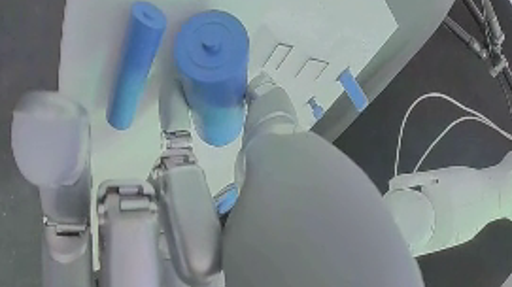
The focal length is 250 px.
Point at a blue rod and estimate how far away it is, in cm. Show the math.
Location: (136, 65)
Edge pixels: (121, 128), (152, 4)
Size in the image = sqrt((152 - 121)**2 + (128 - 4)**2) = 128 px
True size ~ 4.8 cm
Depth = focal length * true size / size in the image = 250 * 4.8 / 128 = 9.4 cm
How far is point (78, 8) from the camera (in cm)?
7.5
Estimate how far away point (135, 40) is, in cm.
8.6
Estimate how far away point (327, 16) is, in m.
0.17
